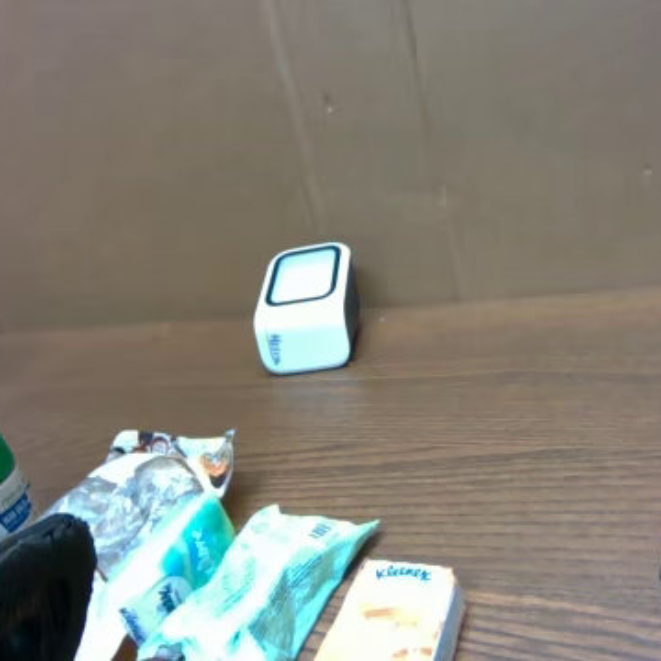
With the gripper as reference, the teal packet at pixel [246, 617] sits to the left.
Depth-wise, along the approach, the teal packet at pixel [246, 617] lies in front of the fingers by 0.12 m.
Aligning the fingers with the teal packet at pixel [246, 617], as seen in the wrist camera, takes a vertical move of 0.17 m down.
